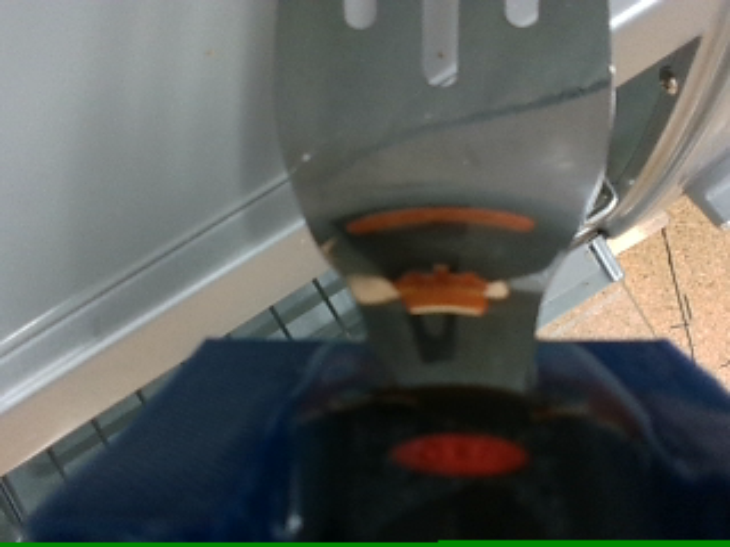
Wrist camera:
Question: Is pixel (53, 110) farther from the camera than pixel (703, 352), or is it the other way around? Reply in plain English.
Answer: Pixel (703, 352) is the farther one.

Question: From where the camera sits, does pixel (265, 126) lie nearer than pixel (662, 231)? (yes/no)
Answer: yes

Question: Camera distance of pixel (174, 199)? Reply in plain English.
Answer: 5.4 inches from the camera.

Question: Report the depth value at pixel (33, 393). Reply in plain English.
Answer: Close to 5.4 inches.

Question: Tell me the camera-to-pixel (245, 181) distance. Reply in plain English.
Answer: 5.4 inches or so.

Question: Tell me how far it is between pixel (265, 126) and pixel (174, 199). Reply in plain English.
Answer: 0.9 inches or so.

